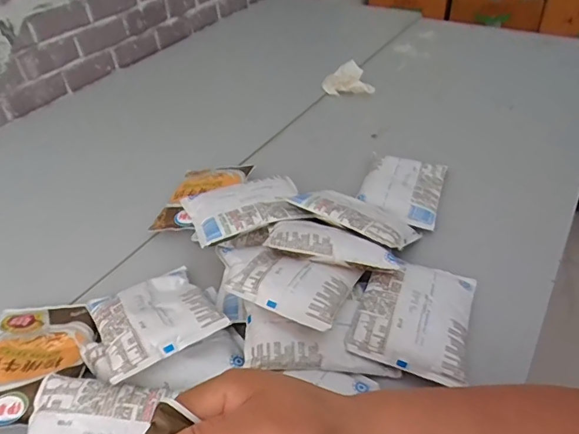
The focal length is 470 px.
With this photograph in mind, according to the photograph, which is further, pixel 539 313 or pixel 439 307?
pixel 539 313

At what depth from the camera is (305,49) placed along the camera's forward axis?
1.261m

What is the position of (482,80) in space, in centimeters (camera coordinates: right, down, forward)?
(44.3, -31.4, 107.2)

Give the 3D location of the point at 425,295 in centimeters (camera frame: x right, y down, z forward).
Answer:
(12.4, 7.1, 42.4)

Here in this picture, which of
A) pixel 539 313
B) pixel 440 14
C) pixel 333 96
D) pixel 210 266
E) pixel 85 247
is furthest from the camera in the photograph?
pixel 539 313

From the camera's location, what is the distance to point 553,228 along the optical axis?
61.14 inches

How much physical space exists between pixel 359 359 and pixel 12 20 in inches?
28.55

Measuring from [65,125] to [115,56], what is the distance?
0.165m

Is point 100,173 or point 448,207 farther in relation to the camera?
point 448,207

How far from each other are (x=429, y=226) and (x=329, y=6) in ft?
2.744

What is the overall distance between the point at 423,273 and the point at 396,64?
2.054 feet

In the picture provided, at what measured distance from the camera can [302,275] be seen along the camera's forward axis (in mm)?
406

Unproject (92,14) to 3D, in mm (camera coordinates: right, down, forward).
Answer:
(-352, -362, 835)

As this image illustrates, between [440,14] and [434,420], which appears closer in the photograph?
[434,420]

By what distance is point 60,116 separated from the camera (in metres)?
0.851

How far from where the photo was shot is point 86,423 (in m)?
0.338

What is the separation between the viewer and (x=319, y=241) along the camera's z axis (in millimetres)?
432

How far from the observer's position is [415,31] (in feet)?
3.175

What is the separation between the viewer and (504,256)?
5.672 ft

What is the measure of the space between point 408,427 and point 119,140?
0.863 meters

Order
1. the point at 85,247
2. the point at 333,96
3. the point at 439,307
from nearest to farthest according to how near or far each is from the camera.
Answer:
the point at 439,307, the point at 333,96, the point at 85,247

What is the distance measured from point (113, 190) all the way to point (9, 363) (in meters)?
0.601

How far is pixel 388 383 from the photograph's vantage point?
389mm
